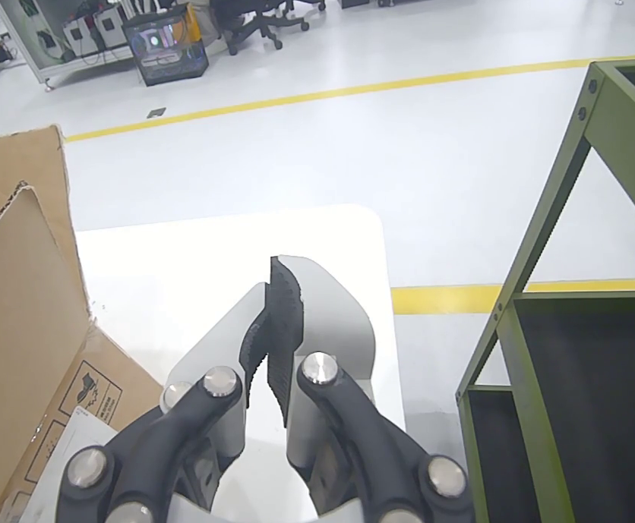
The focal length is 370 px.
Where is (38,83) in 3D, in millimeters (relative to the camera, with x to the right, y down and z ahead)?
(-2708, -1744, 3251)

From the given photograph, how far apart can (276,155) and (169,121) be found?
0.920 meters

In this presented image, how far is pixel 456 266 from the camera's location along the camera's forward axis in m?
1.204

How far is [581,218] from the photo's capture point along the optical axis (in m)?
1.261

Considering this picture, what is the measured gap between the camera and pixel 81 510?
5.6cm

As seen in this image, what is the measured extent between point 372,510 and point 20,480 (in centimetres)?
20.1

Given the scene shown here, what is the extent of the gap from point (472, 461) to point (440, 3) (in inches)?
128.47

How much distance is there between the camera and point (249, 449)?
0.302 m

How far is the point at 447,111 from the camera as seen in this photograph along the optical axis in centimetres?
183.7

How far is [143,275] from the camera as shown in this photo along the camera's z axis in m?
0.469

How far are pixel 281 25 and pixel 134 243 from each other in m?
2.972

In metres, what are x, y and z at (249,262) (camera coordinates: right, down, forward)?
(-0.092, 0.004, 0.458)

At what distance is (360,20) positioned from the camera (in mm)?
2894

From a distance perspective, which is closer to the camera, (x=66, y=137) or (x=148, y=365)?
(x=148, y=365)

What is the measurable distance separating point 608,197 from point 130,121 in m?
2.538

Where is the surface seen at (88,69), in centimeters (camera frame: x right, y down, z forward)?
(-216.3, -181.3, 324.3)

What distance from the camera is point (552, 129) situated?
5.390ft

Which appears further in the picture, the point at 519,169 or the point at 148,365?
the point at 519,169

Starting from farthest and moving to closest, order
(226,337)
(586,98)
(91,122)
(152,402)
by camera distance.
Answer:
(91,122) > (586,98) > (152,402) > (226,337)

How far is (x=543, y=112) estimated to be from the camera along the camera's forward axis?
5.716 ft

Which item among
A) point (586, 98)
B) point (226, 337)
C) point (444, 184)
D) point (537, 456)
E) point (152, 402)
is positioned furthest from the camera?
point (444, 184)

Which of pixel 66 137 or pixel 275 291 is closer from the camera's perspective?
pixel 275 291

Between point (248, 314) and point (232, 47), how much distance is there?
127.37 inches
